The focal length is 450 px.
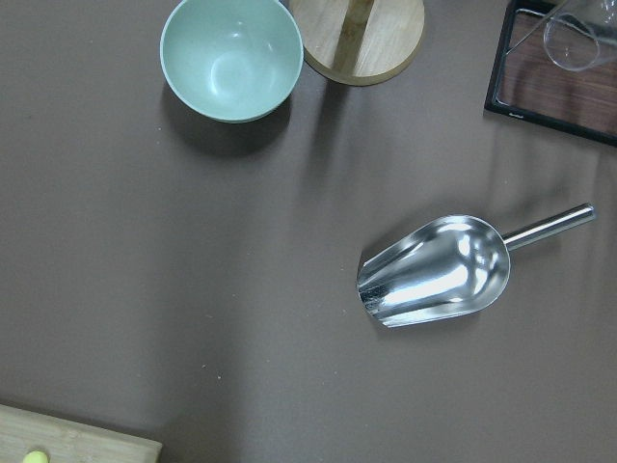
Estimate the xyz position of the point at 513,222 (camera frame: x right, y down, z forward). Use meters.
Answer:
(0.223, -0.008, 0.487)

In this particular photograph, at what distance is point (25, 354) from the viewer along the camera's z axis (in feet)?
1.44

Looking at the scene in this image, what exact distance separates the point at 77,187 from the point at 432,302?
380 millimetres

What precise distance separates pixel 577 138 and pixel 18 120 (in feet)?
1.98

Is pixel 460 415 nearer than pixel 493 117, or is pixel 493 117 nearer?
pixel 460 415

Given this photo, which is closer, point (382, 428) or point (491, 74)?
point (382, 428)

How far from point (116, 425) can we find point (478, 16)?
58.3 centimetres

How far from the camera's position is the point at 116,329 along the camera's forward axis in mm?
446

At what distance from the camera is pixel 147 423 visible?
1.445 feet

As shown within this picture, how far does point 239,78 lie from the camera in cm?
47.0

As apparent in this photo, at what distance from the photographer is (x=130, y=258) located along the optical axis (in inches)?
17.86

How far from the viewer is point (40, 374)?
0.44 meters

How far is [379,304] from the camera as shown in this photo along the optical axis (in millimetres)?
459

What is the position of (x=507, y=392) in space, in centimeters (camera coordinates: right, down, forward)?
(20.9, 17.1, 47.0)

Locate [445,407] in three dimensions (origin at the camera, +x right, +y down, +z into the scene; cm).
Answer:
(14.2, 18.5, 46.4)

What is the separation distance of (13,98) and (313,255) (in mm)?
350

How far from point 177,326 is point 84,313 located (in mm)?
93

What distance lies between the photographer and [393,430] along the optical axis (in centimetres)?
45.7

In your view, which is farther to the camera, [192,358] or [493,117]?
[493,117]

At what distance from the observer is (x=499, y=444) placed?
18.30 inches

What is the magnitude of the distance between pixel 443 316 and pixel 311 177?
197 millimetres
